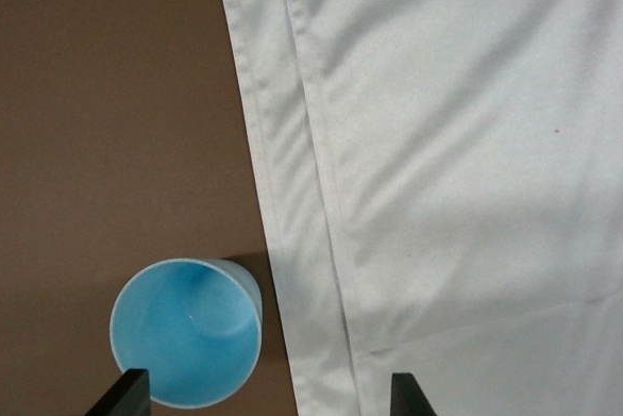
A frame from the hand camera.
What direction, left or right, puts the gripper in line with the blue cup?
left
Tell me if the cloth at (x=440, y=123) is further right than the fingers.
yes
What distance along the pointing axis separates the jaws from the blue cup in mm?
about 114 millimetres
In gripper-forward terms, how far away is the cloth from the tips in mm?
about 120 millimetres
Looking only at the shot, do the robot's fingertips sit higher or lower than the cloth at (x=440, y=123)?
lower
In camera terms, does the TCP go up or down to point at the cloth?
up
